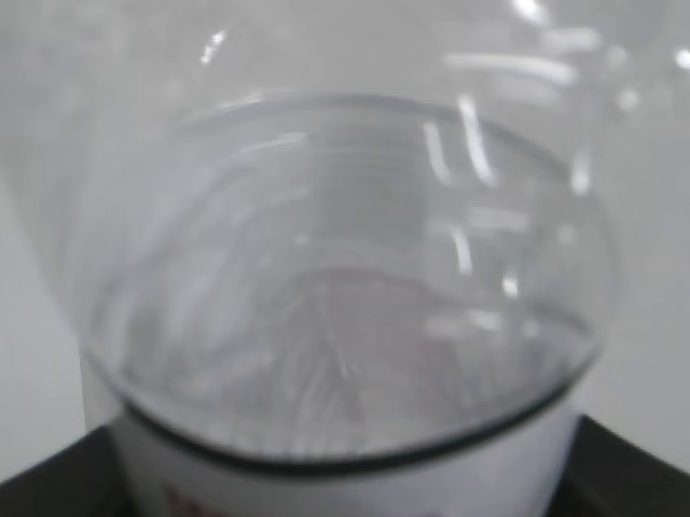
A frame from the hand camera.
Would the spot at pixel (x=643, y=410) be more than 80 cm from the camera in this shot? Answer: No.
